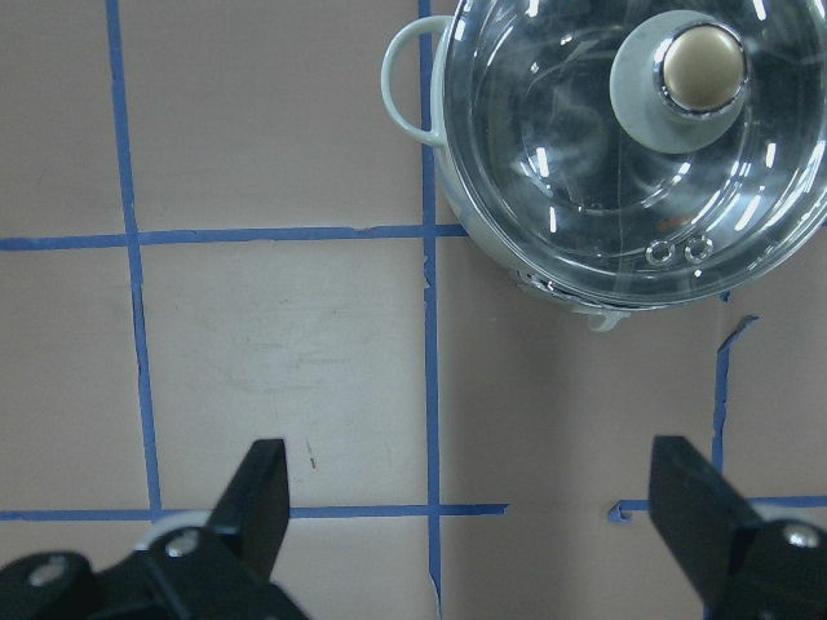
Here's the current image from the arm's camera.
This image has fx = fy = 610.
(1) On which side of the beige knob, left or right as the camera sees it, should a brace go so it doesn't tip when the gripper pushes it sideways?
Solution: right
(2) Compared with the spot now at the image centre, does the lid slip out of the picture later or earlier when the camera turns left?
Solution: earlier
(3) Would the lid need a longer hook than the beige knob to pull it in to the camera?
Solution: yes
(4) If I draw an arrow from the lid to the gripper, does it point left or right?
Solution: left
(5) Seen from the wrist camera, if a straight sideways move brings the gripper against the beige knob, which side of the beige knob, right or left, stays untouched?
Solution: right
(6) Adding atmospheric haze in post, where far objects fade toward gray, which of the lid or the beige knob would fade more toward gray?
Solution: the lid
